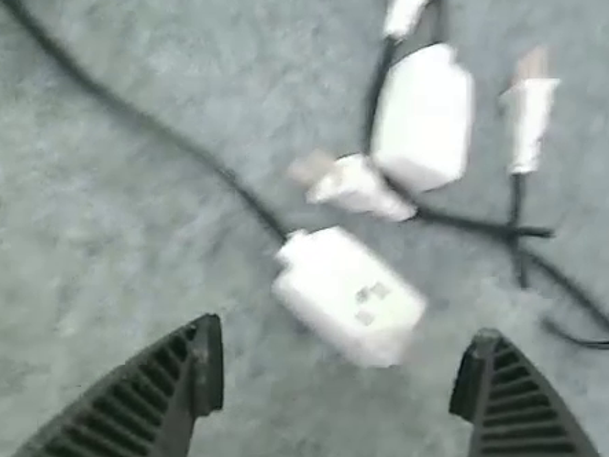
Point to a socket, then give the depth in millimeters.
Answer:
[349,293], 213 millimeters

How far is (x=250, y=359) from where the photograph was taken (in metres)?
0.22

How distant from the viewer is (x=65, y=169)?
7.84 inches

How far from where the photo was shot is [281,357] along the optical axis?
0.22 meters

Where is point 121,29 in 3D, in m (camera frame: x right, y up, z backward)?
(-0.064, 0.069, -0.214)

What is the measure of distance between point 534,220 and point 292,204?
0.384 feet

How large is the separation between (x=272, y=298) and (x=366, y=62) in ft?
0.34

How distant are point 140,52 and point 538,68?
0.18m

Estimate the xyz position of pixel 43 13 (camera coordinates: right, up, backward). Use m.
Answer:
(-0.087, 0.072, -0.203)

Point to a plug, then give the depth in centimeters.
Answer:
(352, 186), 23.2 centimeters

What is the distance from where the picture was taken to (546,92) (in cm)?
27.9

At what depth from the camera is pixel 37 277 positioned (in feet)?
0.63

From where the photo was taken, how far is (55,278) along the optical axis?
19.4 cm

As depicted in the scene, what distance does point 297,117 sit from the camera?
0.779 ft

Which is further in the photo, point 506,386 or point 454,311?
point 454,311

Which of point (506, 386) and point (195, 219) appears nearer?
point (506, 386)

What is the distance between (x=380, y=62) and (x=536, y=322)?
0.13 meters

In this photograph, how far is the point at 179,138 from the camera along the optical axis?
8.49 inches

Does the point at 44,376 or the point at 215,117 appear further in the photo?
the point at 215,117
